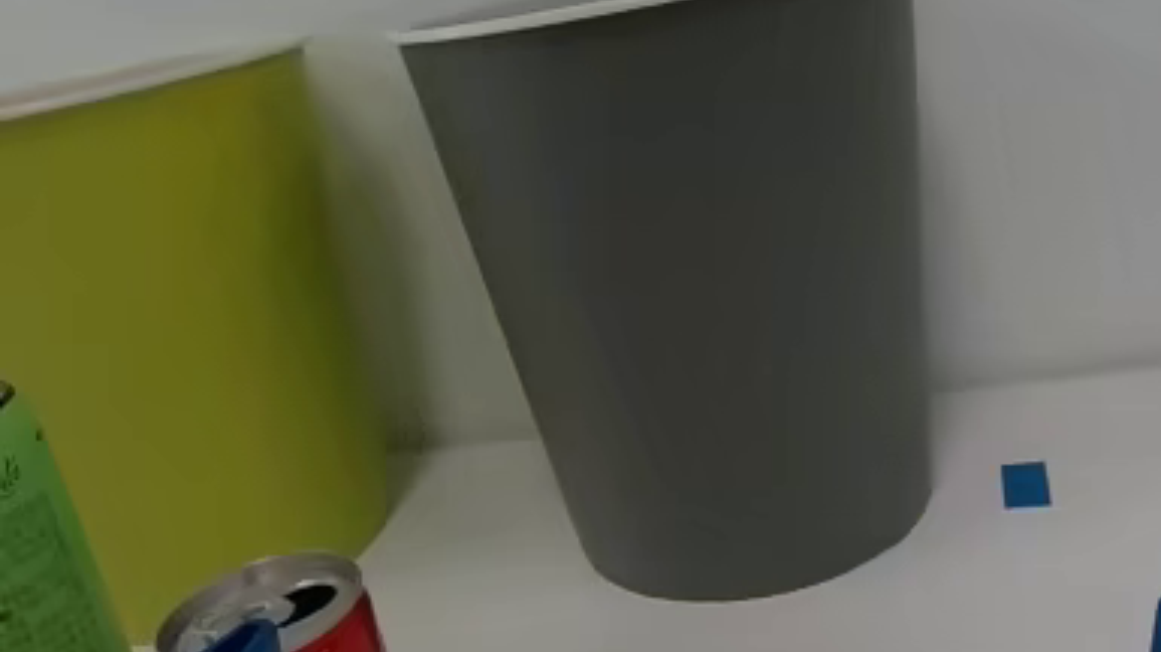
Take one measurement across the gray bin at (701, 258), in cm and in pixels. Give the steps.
Physical span ≈ 16.2 cm
Edges: (505, 330), (918, 240)
Span in pixels = √((918 - 505)² + (330 - 240)²) = 423 px
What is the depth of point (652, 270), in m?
0.406
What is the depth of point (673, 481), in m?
0.442
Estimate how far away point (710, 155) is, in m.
0.389
